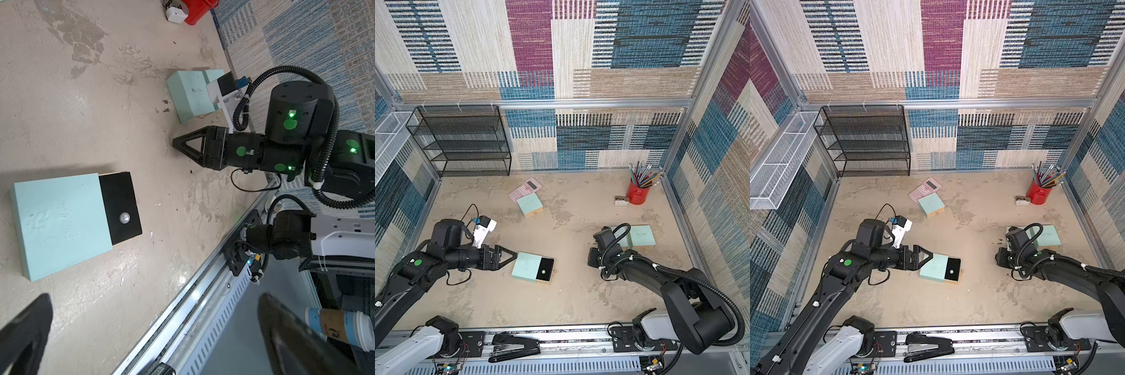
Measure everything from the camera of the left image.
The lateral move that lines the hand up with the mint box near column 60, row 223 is 4.0 inches to the left.
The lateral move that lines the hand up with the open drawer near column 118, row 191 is 2.0 inches to the left.
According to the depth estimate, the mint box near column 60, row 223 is 8.7 inches from the camera.
